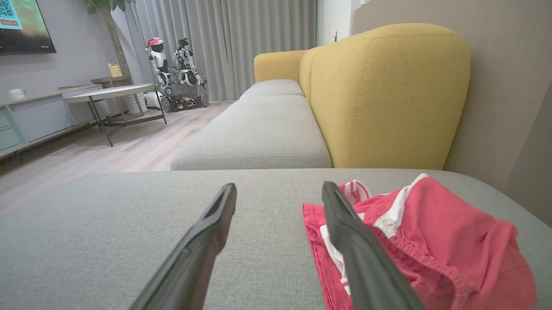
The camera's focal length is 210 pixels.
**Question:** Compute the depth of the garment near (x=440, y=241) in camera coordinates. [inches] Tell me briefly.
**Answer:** 8.1 in or so.

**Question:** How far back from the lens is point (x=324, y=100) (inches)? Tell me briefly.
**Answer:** Looks like 35.5 in.

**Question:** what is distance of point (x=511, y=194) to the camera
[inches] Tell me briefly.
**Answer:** Close to 17.3 in.

